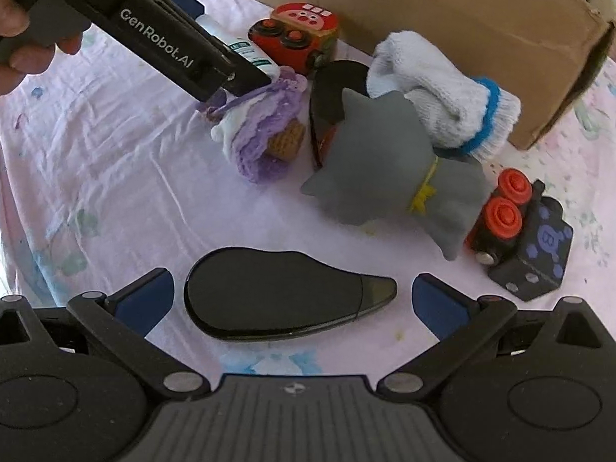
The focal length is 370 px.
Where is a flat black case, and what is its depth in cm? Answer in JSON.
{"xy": [277, 298], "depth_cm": 14.7}
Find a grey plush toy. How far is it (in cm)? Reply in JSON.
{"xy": [387, 165], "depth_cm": 14.3}
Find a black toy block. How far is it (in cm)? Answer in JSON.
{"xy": [522, 240], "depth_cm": 13.8}
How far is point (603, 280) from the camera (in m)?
0.15
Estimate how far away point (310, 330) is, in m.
0.14
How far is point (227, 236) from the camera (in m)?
0.17
